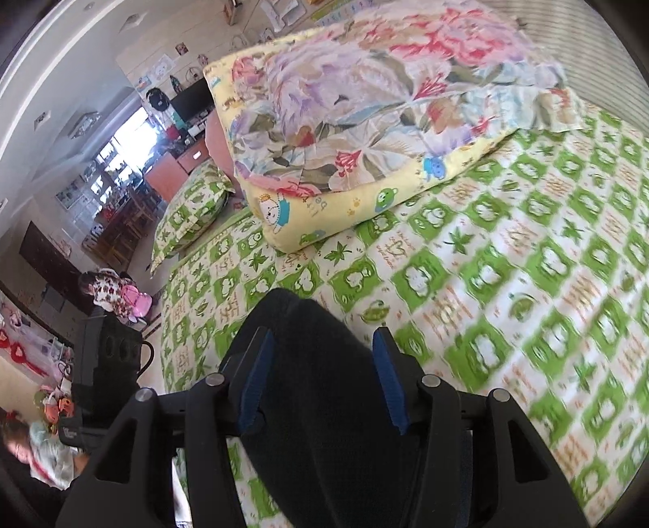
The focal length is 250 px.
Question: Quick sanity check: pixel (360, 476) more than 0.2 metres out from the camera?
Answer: nope

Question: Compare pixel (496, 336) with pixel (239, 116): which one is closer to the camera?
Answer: pixel (496, 336)

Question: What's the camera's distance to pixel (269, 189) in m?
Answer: 0.203 metres

